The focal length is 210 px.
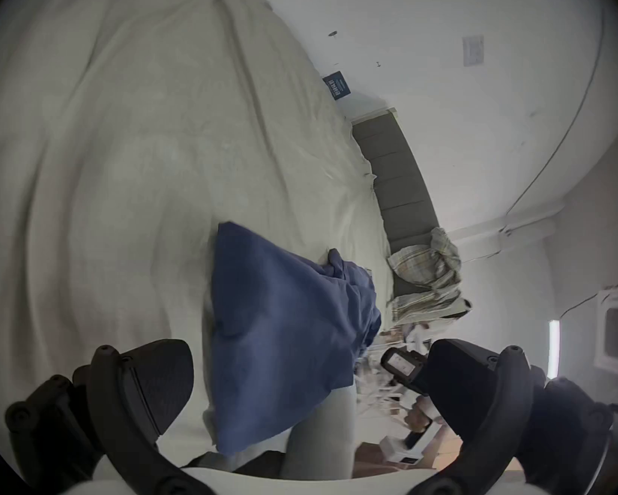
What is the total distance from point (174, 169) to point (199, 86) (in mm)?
93

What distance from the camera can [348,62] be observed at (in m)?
0.823

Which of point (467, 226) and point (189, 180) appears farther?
point (467, 226)

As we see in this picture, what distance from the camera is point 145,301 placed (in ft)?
0.286

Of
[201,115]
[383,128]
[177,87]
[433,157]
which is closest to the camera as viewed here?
[177,87]

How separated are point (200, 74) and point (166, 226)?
149 millimetres

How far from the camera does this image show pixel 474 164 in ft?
5.538

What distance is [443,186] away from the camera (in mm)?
2106

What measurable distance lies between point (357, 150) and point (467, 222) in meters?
3.626

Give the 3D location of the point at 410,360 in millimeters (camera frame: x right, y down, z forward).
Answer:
(139, 157, 248)

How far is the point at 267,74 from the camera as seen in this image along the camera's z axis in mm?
264

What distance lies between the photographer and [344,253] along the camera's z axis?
431 mm

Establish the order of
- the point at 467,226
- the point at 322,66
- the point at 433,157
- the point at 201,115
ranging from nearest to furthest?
the point at 201,115 → the point at 322,66 → the point at 433,157 → the point at 467,226

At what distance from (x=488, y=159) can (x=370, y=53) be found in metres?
1.786

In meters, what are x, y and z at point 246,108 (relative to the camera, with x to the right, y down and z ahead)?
(-0.071, -0.156, 0.200)

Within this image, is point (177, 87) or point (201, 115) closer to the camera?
point (177, 87)

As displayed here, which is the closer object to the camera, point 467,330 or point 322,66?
point 322,66

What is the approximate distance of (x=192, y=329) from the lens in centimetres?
11.2

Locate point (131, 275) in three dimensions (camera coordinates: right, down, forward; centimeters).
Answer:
(-8.8, 1.5, 8.2)

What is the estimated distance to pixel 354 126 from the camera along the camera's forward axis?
115.1 cm

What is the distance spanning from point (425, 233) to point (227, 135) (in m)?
0.900

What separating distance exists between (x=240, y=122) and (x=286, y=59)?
369mm

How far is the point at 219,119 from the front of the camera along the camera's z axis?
0.522 feet
